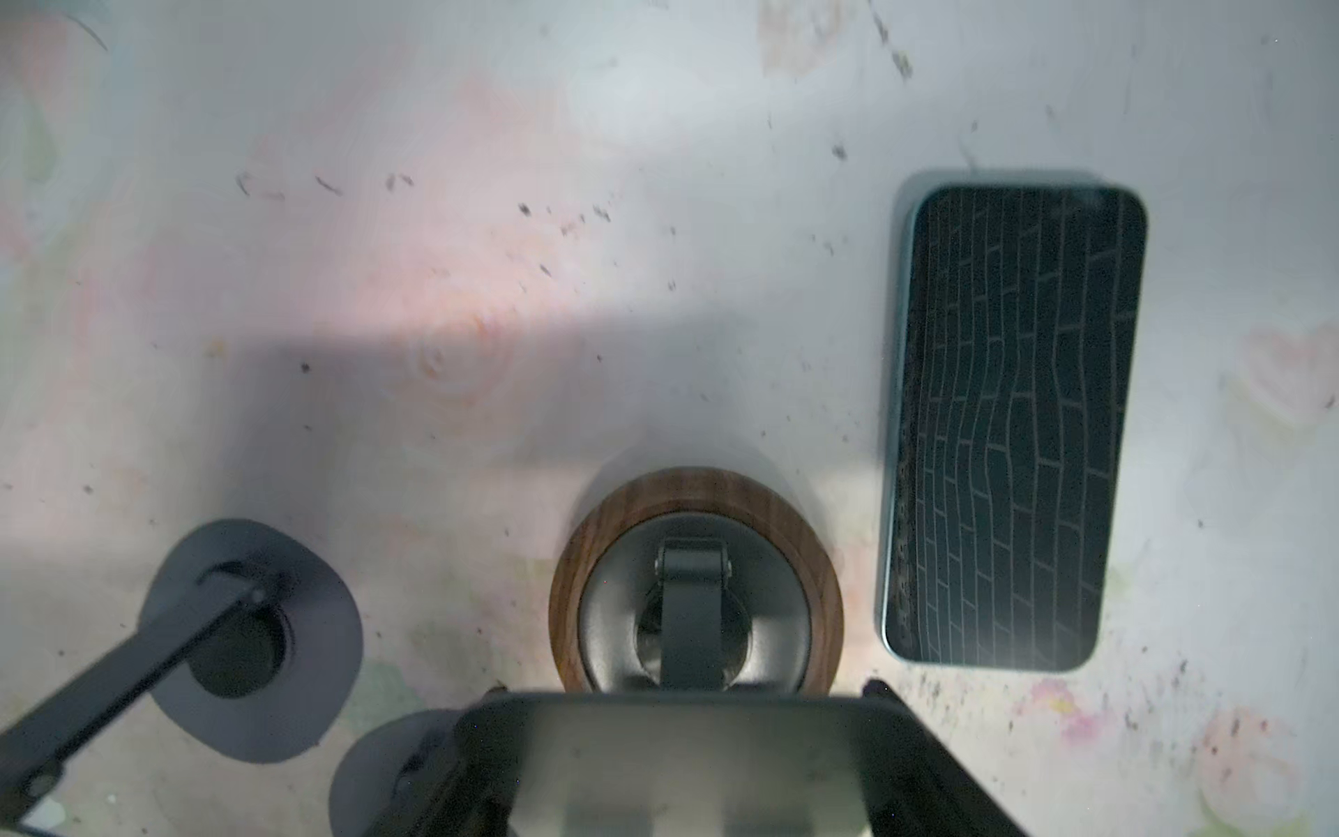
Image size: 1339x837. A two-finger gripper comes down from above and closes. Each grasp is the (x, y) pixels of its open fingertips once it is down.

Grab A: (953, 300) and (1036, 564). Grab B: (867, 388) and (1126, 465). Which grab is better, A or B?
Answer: B

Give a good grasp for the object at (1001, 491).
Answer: [[860, 428], [1130, 444]]

